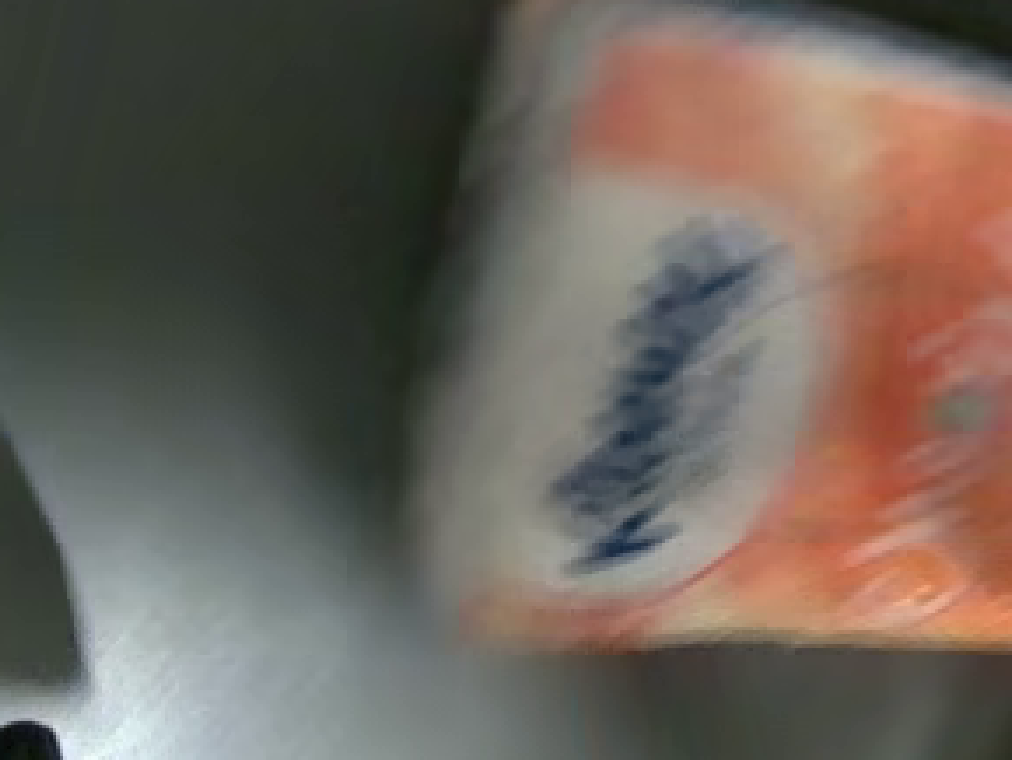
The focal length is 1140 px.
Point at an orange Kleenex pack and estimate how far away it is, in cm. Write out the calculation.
Position in the image: (870, 288)
Edge pixels: (808, 637), (931, 44)
Size in pixels = sqrt((931 - 808)**2 + (637 - 44)**2) = 606 px
Physical size ~ 5.3 cm
Distance = focal length * physical size / size in pixels = 1140 * 5.3 / 606 = 10.0 cm
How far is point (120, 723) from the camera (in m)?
0.11
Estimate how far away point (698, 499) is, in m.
0.10
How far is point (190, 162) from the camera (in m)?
0.10
